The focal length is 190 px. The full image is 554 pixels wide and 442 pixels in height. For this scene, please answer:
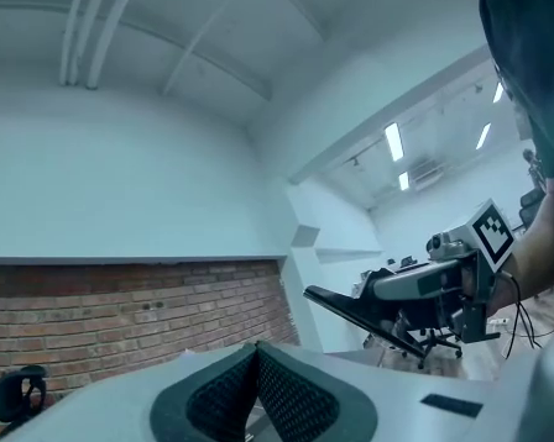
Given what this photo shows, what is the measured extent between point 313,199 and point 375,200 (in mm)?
3960

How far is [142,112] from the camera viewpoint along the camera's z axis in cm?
117.4

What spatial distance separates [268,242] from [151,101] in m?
1.612

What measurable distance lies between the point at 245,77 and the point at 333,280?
2631mm

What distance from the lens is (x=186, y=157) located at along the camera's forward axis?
1.293 m

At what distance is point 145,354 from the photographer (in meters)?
0.597

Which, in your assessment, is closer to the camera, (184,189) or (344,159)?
(184,189)

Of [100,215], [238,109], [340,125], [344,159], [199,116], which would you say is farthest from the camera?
[344,159]

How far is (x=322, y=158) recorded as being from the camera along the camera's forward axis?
1.750 meters

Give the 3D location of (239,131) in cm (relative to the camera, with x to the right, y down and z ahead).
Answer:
(-42.6, -109.2, 216.1)

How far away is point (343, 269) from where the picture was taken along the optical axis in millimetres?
2812

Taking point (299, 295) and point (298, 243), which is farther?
point (298, 243)

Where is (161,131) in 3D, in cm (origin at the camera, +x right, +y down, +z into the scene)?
(-85.3, -72.3, 122.9)

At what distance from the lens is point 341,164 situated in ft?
11.357

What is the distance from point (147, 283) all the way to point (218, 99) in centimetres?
197.6

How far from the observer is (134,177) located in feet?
2.929

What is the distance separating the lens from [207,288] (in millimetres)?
1040

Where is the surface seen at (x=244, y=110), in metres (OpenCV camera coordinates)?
(-0.353, -1.332, 2.096)

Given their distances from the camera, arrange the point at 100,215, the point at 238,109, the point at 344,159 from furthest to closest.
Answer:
1. the point at 344,159
2. the point at 238,109
3. the point at 100,215

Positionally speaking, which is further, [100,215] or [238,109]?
[238,109]

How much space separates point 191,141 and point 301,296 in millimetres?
1600

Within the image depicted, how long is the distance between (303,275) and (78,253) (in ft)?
5.000

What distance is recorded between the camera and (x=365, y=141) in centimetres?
312.5
